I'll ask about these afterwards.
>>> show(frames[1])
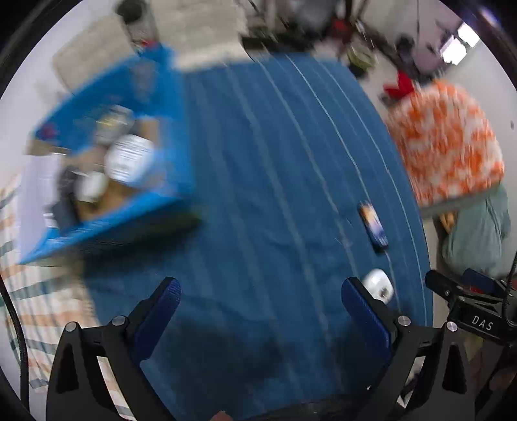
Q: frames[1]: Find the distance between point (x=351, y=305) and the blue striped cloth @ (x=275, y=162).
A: 0.199 metres.
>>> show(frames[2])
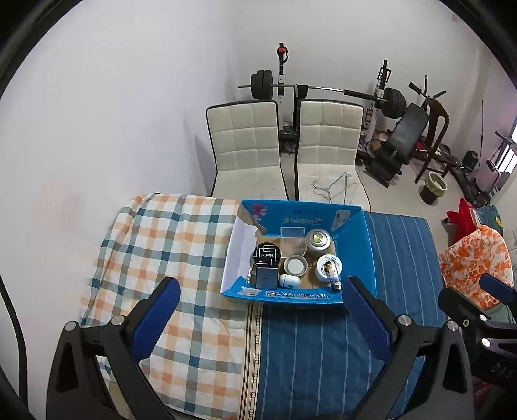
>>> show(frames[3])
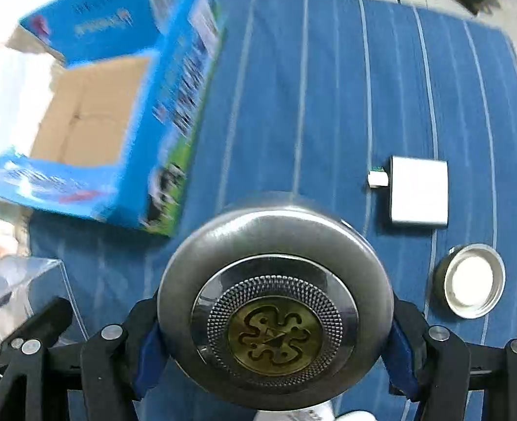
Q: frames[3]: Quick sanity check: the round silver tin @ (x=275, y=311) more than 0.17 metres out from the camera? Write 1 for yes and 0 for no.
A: 0
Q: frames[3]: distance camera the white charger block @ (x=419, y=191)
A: 0.236 metres.
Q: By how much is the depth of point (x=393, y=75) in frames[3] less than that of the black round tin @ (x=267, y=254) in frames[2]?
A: 0.213 metres.
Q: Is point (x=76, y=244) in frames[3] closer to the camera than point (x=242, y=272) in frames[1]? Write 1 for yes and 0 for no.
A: 0
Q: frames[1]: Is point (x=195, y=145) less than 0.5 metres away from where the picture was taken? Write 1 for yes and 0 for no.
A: 1
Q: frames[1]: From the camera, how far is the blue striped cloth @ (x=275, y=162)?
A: 0.247 metres.
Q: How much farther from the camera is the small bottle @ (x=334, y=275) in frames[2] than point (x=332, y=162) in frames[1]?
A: 0.164 metres.
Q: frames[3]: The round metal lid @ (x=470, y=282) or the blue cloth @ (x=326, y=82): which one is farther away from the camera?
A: The blue cloth.
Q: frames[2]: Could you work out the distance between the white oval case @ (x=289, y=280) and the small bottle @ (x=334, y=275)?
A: 0.107 metres.
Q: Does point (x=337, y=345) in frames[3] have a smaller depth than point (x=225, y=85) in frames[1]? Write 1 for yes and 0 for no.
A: 1
